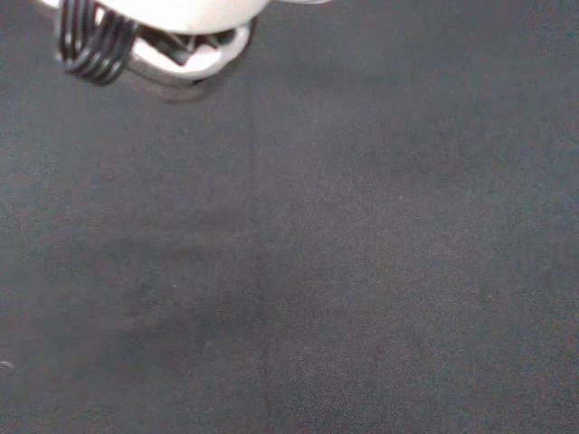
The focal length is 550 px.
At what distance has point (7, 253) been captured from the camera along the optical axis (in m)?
0.247

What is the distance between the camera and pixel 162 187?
0.266m

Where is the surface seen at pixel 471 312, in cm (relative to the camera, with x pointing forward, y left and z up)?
(22.6, -7.3, -3.9)

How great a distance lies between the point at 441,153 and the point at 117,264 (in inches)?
6.39

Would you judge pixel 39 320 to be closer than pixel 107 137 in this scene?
Yes

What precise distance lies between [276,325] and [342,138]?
0.108 metres

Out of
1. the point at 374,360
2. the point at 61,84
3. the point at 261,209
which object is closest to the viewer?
the point at 374,360

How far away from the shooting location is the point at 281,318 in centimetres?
22.4

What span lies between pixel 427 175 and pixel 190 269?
4.74 inches

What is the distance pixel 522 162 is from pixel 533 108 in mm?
40

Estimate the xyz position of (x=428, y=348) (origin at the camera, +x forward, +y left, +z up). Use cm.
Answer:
(21.7, -5.3, -5.1)

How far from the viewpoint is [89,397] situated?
0.209m

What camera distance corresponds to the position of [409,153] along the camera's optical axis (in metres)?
0.275

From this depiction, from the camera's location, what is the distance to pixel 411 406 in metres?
0.205

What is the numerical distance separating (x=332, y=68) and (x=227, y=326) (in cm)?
16.6

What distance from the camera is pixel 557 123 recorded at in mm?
286

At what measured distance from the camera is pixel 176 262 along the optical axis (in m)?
0.241

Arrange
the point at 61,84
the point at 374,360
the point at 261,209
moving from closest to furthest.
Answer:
1. the point at 374,360
2. the point at 261,209
3. the point at 61,84

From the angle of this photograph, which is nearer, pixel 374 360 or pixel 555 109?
pixel 374 360

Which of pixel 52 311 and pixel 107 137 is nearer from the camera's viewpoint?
pixel 52 311

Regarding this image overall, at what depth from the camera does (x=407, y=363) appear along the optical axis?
21.4cm

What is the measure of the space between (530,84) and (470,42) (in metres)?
0.045

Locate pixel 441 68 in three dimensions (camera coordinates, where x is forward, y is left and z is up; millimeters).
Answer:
(313, -84, 84)
